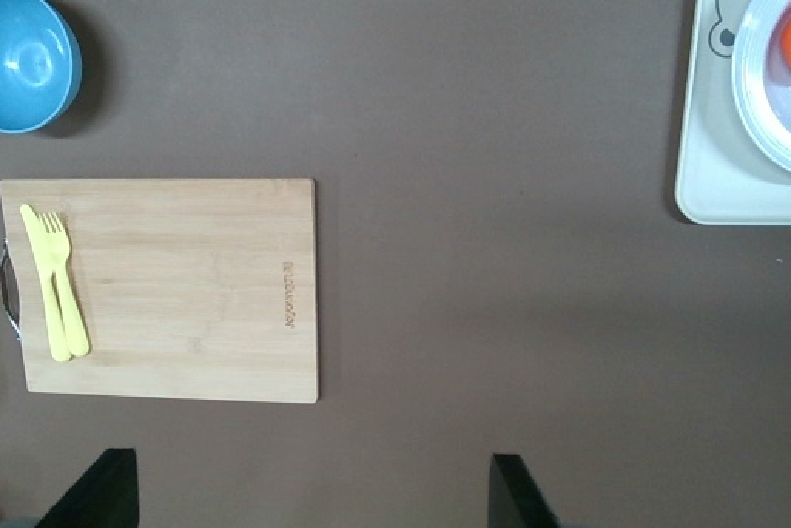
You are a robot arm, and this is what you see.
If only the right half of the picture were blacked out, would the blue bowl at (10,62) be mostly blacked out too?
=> no
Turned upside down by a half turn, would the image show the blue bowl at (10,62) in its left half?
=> no
